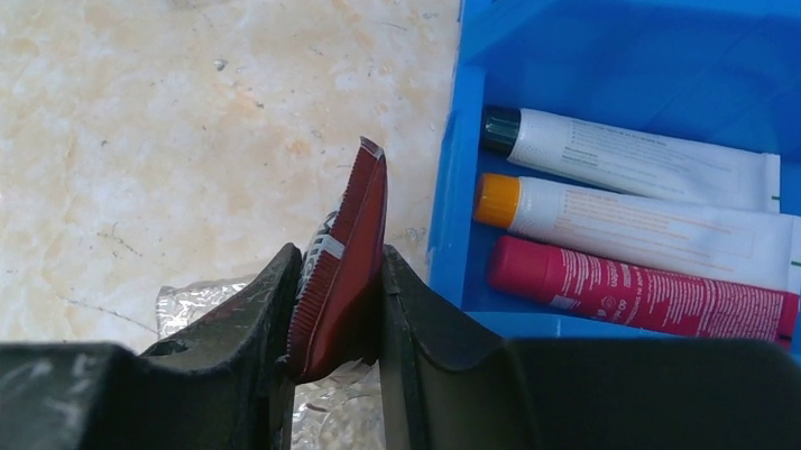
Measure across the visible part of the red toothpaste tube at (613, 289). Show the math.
Real size ≈ 15.1 cm
Endpoints: (489, 265), (794, 326)
Size in the image = sqrt((794 - 489)^2 + (326 - 265)^2) = 311 px
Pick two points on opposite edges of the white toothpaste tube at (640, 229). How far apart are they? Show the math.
Real size ≈ 3.4 cm
Endpoints: (634, 263), (646, 197)
Size in the image = sqrt((646 - 634)^2 + (263 - 197)^2) = 67 px
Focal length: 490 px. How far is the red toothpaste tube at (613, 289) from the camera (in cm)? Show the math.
Distance from the camera = focal length * real size / size in the image = 490 * 15.1 / 311 = 23.8 cm
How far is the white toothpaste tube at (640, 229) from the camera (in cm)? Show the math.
Distance from the camera = focal length * real size / size in the image = 490 * 3.4 / 67 = 24.9 cm
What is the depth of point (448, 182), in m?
0.233
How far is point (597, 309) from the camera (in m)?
0.232
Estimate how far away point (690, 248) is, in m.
0.243
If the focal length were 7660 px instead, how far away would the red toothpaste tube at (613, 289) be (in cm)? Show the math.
Distance from the camera = focal length * real size / size in the image = 7660 * 15.1 / 311 = 371.9 cm
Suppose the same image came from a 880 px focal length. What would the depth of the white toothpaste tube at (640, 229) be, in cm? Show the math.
Distance from the camera = focal length * real size / size in the image = 880 * 3.4 / 67 = 44.7 cm
